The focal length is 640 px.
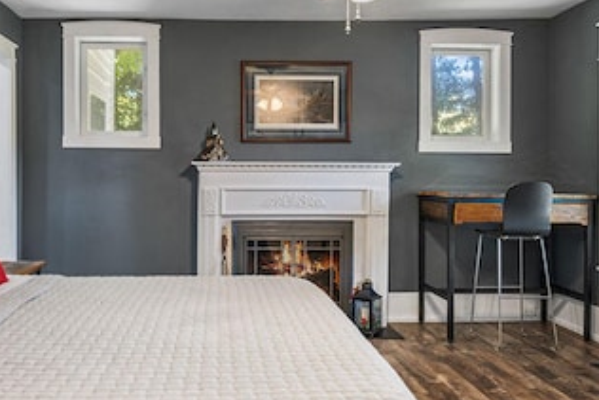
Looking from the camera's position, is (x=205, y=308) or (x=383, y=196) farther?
(x=383, y=196)

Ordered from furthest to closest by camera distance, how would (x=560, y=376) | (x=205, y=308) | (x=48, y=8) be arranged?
(x=48, y=8)
(x=560, y=376)
(x=205, y=308)

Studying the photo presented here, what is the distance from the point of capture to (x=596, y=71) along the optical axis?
480 cm

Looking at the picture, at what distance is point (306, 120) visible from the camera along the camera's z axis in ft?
17.1

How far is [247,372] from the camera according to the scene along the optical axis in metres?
1.62

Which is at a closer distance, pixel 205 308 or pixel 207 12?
pixel 205 308

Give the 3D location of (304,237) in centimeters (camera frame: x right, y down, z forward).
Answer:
(2, 31, 514)

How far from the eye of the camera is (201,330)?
2064 mm

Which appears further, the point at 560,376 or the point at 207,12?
the point at 207,12

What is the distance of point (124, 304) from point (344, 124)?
312cm

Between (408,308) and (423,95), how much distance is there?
1.73m

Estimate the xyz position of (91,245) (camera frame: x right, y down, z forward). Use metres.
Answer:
(-1.68, 0.37, 5.02)

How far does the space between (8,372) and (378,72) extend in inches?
167

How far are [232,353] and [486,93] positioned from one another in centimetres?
426

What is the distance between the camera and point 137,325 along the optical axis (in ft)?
6.98

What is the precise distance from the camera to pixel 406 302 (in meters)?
5.33

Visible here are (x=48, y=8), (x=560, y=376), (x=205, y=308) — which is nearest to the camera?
(x=205, y=308)

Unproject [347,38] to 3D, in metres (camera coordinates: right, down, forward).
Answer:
(0.37, -1.28, 5.25)

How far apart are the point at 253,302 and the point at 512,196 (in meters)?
2.52

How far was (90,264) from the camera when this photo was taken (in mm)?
5017

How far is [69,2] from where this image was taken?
4527mm

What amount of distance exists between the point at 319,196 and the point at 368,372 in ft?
11.2

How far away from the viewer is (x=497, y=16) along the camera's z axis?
528 centimetres
